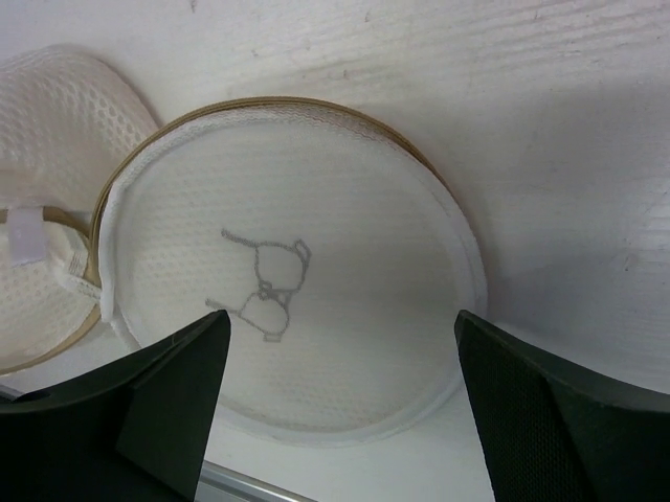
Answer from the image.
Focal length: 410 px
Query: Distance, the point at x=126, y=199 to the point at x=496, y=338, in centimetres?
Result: Roughly 14.5 cm in a straight line.
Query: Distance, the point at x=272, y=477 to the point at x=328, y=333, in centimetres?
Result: Roughly 14.2 cm in a straight line.
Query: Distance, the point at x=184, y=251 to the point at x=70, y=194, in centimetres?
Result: Roughly 7.3 cm in a straight line.
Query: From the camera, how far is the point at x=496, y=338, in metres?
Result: It's about 0.108 m away.
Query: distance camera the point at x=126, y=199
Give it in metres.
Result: It's 0.163 m away.
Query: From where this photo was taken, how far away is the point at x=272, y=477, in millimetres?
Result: It's roughly 259 mm from the lens.
